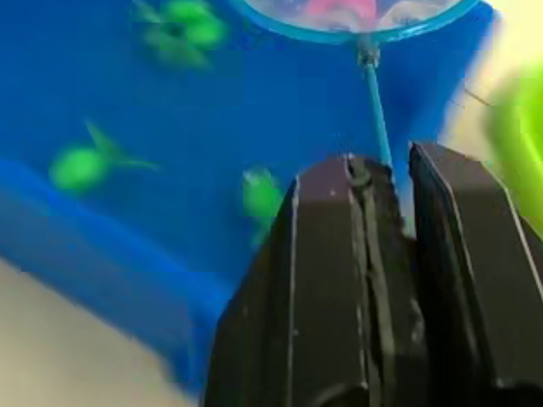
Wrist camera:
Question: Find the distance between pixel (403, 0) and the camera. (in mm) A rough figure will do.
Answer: Pixel (403, 0) sits 185 mm from the camera.

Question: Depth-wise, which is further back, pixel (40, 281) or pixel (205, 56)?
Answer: Given pixel (40, 281) and pixel (205, 56), the farther one from the lens is pixel (205, 56).

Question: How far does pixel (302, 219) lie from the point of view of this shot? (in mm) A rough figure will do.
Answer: Pixel (302, 219) sits 71 mm from the camera.

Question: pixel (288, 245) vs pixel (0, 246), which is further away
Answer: Of pixel (288, 245) and pixel (0, 246), the one with the larger depth is pixel (0, 246).

